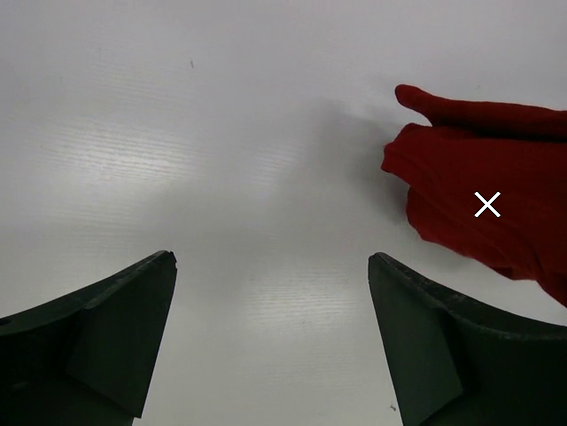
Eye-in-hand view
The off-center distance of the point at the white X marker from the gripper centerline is 0.145 metres to the right.
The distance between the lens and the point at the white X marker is 0.237 metres.
